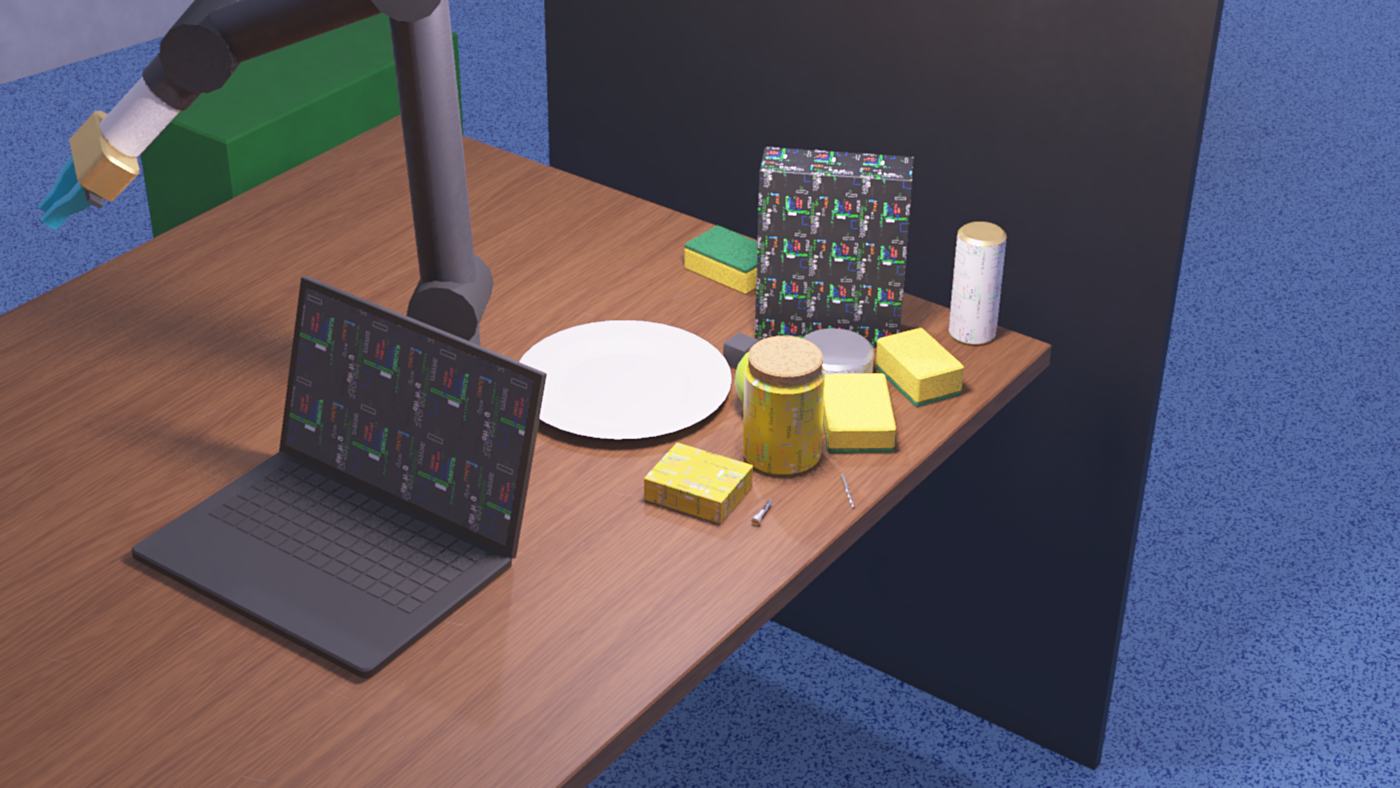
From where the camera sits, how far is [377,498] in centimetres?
202.0

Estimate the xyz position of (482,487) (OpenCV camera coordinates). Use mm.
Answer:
(-209, 90, 1947)

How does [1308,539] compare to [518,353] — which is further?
[1308,539]

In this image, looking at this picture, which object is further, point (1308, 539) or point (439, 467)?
point (1308, 539)

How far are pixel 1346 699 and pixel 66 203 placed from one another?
81.51 inches

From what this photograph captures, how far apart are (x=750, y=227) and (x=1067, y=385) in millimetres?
524

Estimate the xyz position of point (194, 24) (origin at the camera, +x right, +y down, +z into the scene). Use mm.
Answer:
(-502, -367, 2016)

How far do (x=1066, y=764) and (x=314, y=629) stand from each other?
1511 millimetres

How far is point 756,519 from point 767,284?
35.7 cm

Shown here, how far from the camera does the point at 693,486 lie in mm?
2017

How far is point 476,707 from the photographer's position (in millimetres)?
1783

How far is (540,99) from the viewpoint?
4.932 metres

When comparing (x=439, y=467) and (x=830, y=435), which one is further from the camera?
(x=830, y=435)

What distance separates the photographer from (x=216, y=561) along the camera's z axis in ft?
6.342

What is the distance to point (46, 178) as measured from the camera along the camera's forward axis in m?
4.555

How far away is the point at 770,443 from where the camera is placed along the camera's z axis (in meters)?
2.056

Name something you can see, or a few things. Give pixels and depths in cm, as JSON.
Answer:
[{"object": "cube", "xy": [737, 348], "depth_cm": 223.4}, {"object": "plate", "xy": [628, 379], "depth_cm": 222.3}]

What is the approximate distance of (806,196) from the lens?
2.197 metres
